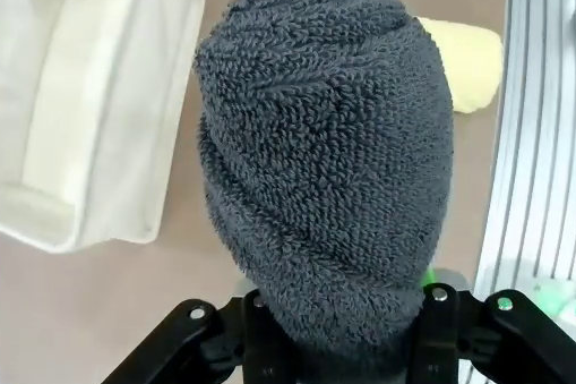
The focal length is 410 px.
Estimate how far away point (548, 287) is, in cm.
49.7
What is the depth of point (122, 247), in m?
0.382
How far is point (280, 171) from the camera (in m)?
0.083
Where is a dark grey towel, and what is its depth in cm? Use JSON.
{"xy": [323, 175], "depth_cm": 8.2}
